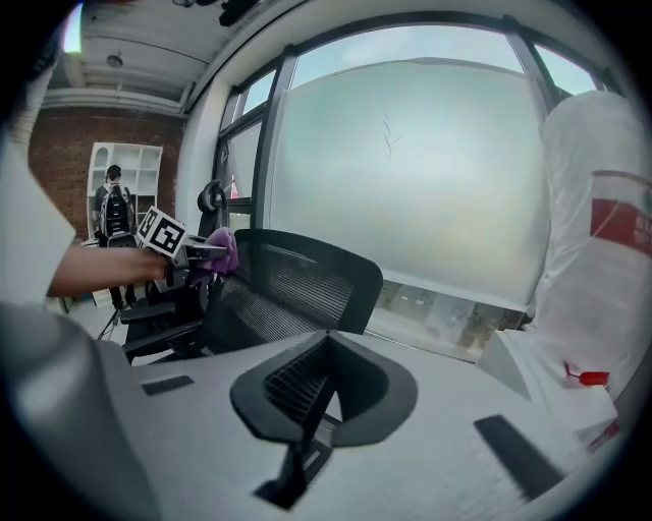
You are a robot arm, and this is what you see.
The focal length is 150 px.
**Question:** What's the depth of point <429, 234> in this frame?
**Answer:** 59.7 cm

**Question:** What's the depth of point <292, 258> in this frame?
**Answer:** 31.5 cm

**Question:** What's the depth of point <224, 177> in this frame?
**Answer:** 139.6 cm

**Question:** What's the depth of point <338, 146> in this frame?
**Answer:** 72.9 cm

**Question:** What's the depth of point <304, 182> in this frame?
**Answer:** 88.2 cm

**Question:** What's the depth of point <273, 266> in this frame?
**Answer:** 34.2 cm

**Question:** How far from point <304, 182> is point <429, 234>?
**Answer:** 74.5 cm

